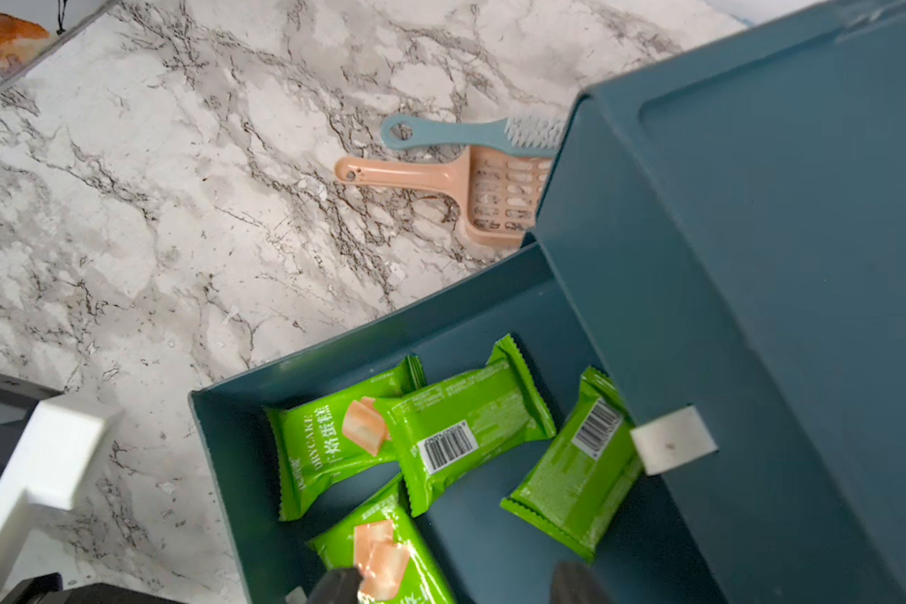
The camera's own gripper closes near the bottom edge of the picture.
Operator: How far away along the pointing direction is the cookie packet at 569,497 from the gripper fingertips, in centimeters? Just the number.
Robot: 10.3
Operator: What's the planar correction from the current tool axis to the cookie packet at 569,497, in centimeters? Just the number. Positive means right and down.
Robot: (5.7, 7.6)
